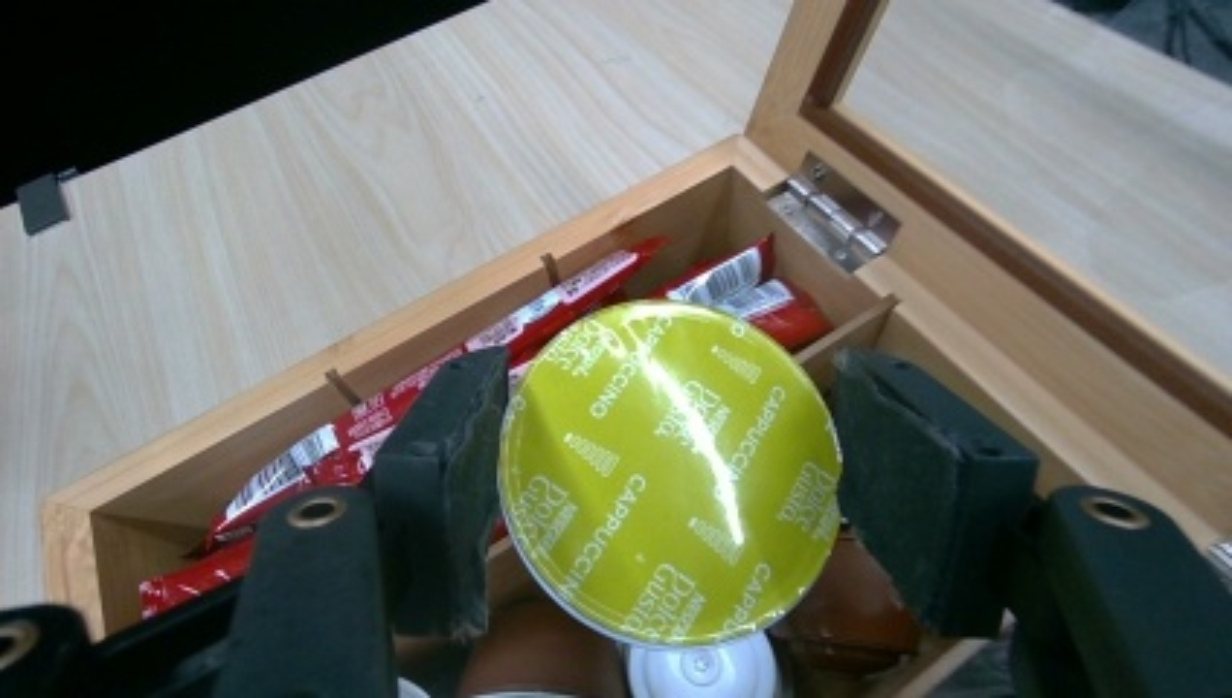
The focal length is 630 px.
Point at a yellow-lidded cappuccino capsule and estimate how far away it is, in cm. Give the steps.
Position in the image: (669, 472)
Edges: (498, 472), (841, 472)
Size in pixels = 841 - 498 = 343 px
Real size ≈ 4.5 cm
Depth = focal length · real size / size in pixels = 630 · 4.5 / 343 = 8.3 cm
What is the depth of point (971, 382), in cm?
15.6
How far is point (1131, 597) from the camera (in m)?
0.051
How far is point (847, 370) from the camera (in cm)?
8.7
